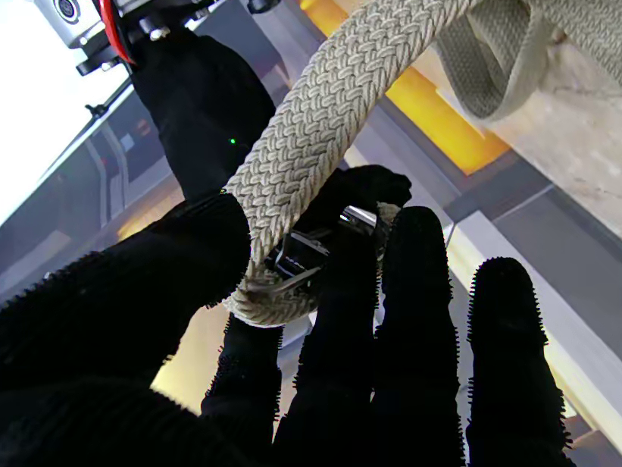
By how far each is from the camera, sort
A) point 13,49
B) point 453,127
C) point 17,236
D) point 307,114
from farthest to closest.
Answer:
1. point 17,236
2. point 13,49
3. point 453,127
4. point 307,114

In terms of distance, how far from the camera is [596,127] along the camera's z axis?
0.317 metres

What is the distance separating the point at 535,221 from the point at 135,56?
43.8 cm

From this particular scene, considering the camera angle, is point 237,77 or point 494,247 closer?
point 237,77

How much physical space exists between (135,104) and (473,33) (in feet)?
3.048

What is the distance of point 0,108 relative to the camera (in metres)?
1.017

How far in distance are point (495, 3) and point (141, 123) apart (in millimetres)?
899

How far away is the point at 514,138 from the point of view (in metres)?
0.495

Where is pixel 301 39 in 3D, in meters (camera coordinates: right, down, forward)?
(-0.019, -0.388, 0.837)

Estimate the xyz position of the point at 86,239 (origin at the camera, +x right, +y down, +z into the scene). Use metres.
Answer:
(-0.480, 0.013, 0.894)

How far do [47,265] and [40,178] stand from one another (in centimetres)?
35.8

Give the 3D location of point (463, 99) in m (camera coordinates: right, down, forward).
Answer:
(0.128, -0.112, 0.349)

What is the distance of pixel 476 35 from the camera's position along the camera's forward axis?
1.101ft

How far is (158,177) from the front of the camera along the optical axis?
0.869 meters

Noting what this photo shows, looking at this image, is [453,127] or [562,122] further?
[453,127]

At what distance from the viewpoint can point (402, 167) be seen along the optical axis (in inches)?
22.97

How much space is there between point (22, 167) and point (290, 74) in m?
0.815

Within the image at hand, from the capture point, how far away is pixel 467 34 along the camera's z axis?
337mm

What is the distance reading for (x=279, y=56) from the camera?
2.763ft

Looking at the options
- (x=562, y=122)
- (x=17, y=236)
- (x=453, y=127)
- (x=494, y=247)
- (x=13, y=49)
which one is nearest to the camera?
(x=562, y=122)

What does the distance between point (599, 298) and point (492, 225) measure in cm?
13.2

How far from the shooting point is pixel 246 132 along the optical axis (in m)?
0.186

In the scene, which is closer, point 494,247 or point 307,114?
point 307,114
